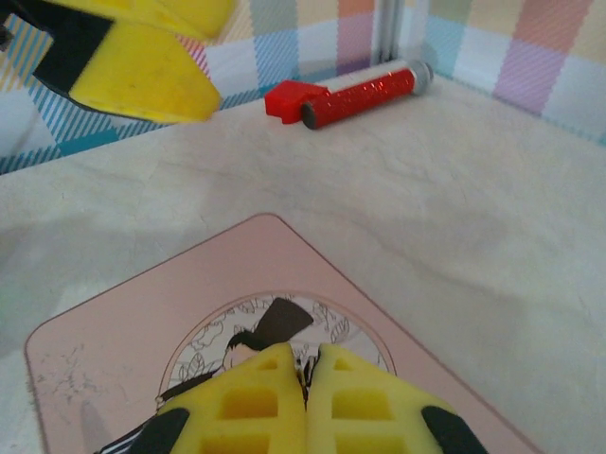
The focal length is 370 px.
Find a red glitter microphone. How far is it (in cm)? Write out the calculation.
Pixel: (325, 109)
Edges: (362, 83), (371, 108)
Apparent size = sqrt((371 - 362)**2 + (108 - 83)**2) = 27 px
Physical size ~ 3.8 cm
Distance = focal length * physical size / apparent size = 370 * 3.8 / 27 = 52.1 cm
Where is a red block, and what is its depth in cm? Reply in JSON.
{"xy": [285, 99], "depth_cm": 53.8}
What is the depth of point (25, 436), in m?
0.253
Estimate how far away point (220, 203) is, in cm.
42.5
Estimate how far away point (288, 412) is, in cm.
6.3
